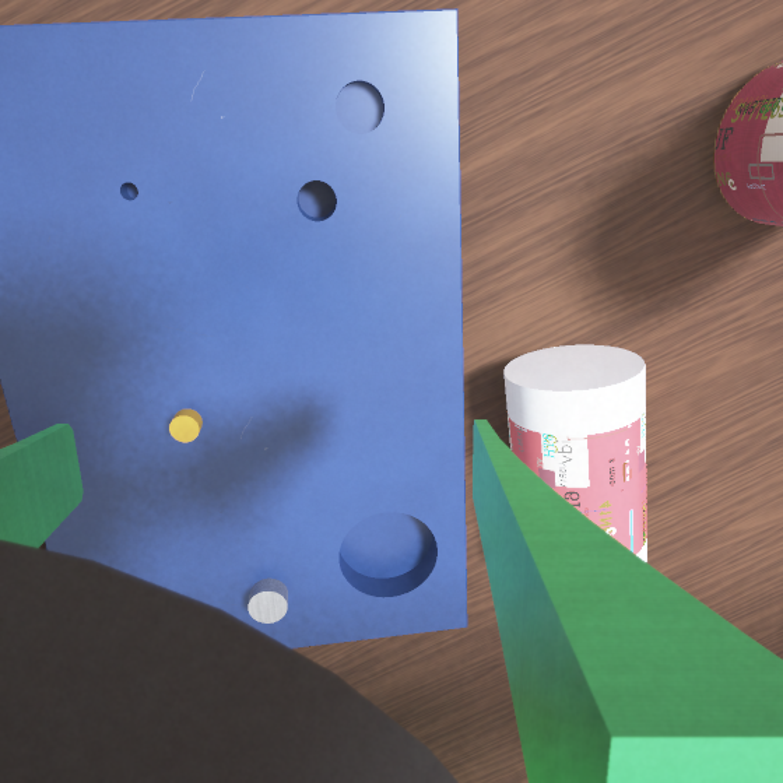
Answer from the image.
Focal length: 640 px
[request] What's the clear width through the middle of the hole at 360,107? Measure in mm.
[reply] 14
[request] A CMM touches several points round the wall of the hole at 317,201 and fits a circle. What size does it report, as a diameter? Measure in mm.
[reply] 12
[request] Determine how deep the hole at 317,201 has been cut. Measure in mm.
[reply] 15
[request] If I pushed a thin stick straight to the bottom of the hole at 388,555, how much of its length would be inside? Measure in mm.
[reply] 12
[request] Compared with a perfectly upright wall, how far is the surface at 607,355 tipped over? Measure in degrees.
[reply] 0
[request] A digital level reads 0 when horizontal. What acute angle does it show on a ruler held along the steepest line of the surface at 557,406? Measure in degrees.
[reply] 33
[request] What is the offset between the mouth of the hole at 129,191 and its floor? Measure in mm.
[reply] 8
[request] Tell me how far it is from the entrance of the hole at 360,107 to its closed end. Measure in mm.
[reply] 5
